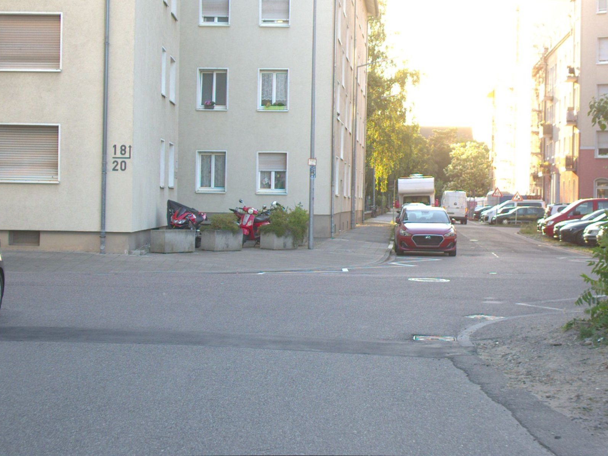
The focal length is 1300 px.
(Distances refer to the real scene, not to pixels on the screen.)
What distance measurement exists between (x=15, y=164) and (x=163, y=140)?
499 centimetres

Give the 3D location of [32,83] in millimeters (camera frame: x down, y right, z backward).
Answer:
(-3563, -6738, -32268)

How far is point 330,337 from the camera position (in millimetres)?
15179

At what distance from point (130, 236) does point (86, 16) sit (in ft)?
18.2

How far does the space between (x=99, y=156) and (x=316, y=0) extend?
18383mm

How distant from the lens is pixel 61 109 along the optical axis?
32.3 meters

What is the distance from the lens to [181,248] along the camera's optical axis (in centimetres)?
3352

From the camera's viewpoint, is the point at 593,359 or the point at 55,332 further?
the point at 55,332

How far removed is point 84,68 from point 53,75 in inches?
31.2

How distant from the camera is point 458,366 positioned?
13.4 metres

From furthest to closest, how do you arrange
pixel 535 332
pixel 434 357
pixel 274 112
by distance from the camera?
pixel 274 112 > pixel 535 332 > pixel 434 357

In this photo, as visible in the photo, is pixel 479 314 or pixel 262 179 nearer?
pixel 479 314

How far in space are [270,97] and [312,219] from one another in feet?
31.2

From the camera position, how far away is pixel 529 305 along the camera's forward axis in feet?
66.2

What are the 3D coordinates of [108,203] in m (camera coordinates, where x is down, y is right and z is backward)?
(-0.61, -4.86, -32.36)

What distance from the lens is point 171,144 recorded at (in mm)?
38477

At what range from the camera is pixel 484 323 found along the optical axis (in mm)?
17514

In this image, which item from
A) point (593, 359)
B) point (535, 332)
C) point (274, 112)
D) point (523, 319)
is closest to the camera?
point (593, 359)

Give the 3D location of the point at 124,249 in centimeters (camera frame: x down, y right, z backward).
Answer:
(54, -448, -3247)

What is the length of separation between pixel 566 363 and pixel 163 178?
24.6 metres

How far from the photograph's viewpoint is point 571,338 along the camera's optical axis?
14699mm

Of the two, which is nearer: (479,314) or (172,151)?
(479,314)

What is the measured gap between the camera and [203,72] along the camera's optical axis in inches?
1930
